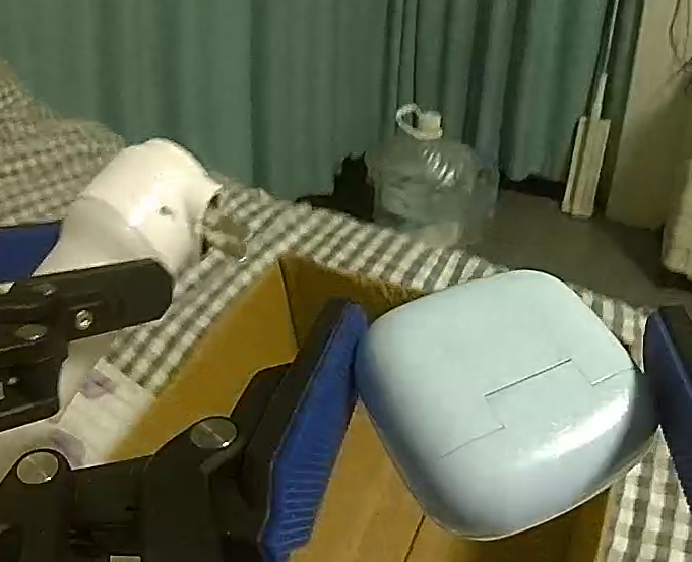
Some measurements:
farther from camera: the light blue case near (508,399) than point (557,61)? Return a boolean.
False
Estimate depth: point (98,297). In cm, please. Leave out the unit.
15.6
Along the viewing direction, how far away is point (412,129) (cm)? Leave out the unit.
158.1
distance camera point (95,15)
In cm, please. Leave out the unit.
115.3
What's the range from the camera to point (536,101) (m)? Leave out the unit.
2.017
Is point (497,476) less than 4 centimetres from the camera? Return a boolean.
False
